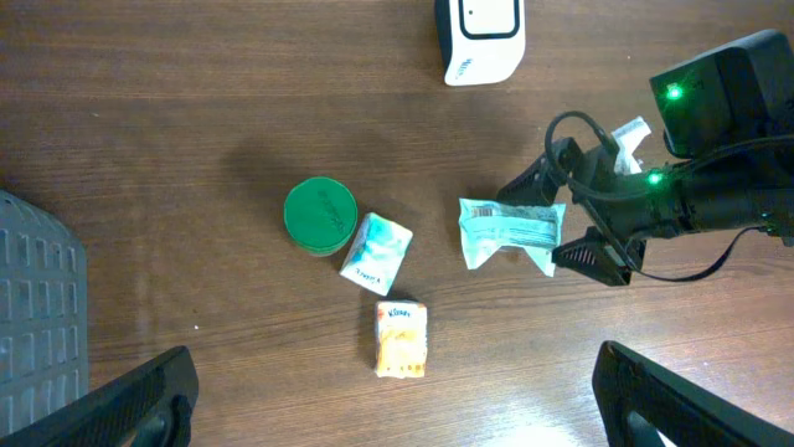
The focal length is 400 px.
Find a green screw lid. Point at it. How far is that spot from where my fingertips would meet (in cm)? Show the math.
Where the fingertips would meet: pixel (394, 367), depth: about 9.5 cm
Green screw lid: pixel (320, 210), depth: about 36.2 cm
Forward = object depth - fingertip depth = 36.2 - 9.5 = 26.7 cm
Right of the fingertips: about -6.9 cm
Down from the fingertips: about -4.6 cm
Total distance = sqrt(forward^2 + right^2 + down^2) = sqrt(26.7^2 + (-6.9)^2 + (-4.6)^2) = 28.0 cm
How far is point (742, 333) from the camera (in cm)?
53.0
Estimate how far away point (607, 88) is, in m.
0.549
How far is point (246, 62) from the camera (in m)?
0.455
